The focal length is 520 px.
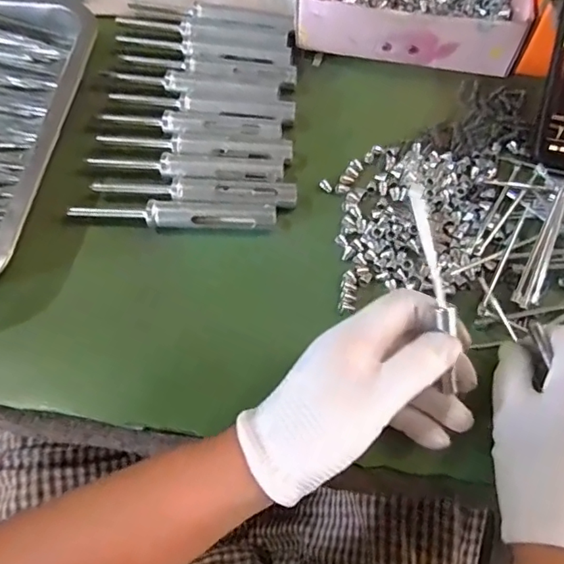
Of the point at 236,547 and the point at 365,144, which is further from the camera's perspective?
the point at 236,547

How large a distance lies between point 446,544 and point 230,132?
0.35m

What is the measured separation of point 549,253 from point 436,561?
24.3cm

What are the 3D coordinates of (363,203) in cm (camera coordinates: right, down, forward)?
(6.0, -5.7, 37.3)

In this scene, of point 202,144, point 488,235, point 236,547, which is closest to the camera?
point 488,235

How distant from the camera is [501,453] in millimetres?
274

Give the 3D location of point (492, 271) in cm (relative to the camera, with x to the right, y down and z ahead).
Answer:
(14.6, -0.8, 34.6)

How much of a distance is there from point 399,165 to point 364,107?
0.06 meters

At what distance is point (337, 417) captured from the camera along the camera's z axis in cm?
25.0

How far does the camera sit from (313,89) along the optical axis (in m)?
0.41

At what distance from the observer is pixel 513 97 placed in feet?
1.29

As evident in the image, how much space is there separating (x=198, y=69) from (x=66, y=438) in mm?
284

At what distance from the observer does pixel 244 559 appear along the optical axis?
46.2 cm

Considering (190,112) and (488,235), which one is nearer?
(488,235)

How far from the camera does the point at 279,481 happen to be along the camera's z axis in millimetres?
244

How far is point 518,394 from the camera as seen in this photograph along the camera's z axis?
10.96 inches

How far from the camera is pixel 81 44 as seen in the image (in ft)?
1.30

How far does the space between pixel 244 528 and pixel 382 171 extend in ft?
1.11

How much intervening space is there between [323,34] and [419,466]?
12.68 inches

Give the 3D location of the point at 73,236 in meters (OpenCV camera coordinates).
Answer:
(-0.144, -0.032, 0.377)

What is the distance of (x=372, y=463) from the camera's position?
310 millimetres

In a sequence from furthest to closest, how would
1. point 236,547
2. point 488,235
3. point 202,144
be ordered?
1. point 236,547
2. point 202,144
3. point 488,235
